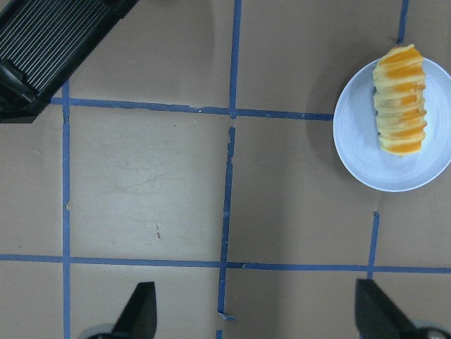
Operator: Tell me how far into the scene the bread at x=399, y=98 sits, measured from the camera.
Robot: About 43.9 centimeters.
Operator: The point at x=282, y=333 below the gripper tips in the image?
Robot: Yes.
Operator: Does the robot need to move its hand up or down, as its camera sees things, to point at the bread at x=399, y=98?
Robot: Up.
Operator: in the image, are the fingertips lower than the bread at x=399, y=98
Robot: Yes.
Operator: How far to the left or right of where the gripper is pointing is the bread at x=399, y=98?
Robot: Right 22.0 centimeters.
